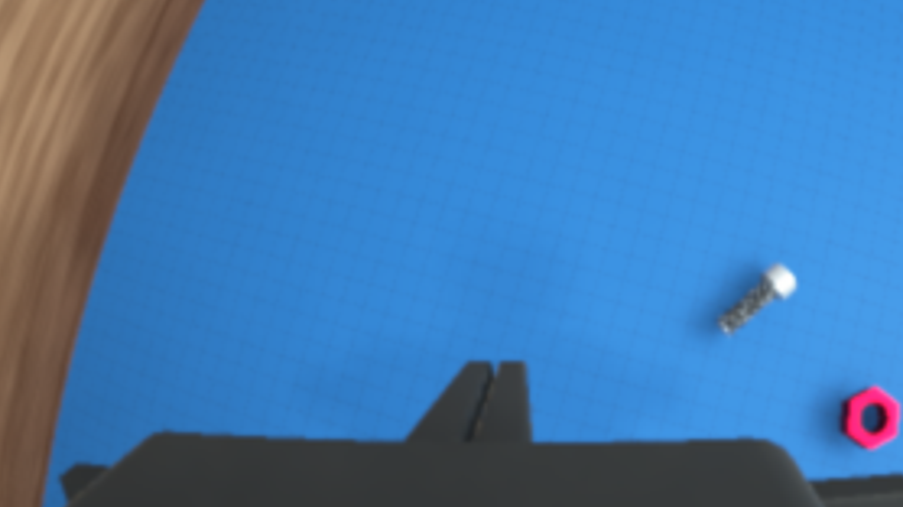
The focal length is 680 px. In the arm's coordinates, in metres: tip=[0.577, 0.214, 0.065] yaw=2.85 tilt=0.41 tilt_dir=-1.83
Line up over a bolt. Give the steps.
Bolt: at (758, 297)
Where the gripper would land: (533, 389)
Error right in the picture ≈ 0.080 m
Error up in the picture ≈ 0.030 m
Picture right, in the arm's axes = (cos(yaw), sin(yaw)) = (cos(2.85), sin(2.85)) = (-0.958, 0.287)
Picture up, in the arm's axes = (-sin(yaw), cos(yaw)) = (-0.287, -0.958)
Move = error right × picture right + error up × picture up = 0.080 × (-0.958, 0.287) + 0.030 × (-0.287, -0.958) = (-0.085, -0.006) m
Target = tip + move = (0.577, 0.214) + (-0.085, -0.006) = (0.492, 0.208) m
Length of the move = √((-0.085)² + (-0.006)²) = 0.085 m
Lined up already (within 0.02 m)? 0.085 ≥ 0.02, so no
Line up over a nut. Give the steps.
Nut: at (881, 427)
Where the gripper would land: (533, 389)
Error right in the picture ≈ 0.126 m
Error up in the picture ≈ -0.017 m
Picture right, in the arm's axes = (cos(yaw), sin(yaw)) = (cos(2.85), sin(2.85)) = (-0.958, 0.287)
Picture up, in the arm's axes = (-sin(yaw), cos(yaw)) = (-0.287, -0.958)
Move = error right × picture right + error up × picture up = 0.126 × (-0.958, 0.287) + (-0.017) × (-0.287, -0.958) = (-0.116, 0.052) m
Target = tip + move = (0.577, 0.214) + (-0.116, 0.052) = (0.461, 0.266) m
Length of the move = √((-0.116)² + 0.052²) = 0.127 m
Lined up already (within 0.02 m)? 0.127 ≥ 0.02, so no
